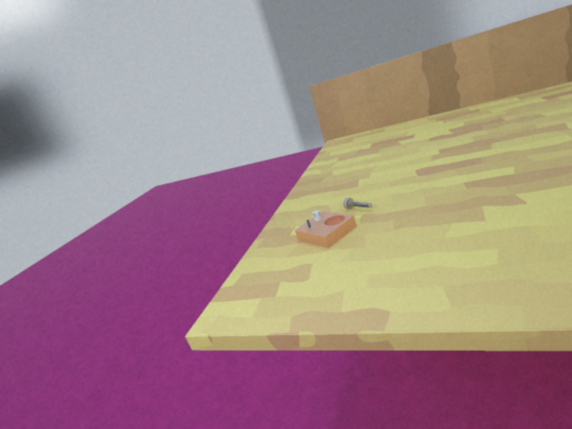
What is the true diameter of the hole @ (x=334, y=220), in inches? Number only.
1.6
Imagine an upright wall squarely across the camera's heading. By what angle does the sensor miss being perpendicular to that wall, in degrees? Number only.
69
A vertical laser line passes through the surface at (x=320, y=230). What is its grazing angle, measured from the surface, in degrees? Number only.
90
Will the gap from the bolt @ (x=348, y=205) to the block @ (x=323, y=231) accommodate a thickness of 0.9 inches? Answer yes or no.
Yes.
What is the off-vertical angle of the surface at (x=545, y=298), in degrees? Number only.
90
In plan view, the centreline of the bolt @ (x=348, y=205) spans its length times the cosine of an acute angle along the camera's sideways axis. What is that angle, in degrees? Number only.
48
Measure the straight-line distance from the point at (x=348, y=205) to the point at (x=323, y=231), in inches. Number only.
5.1
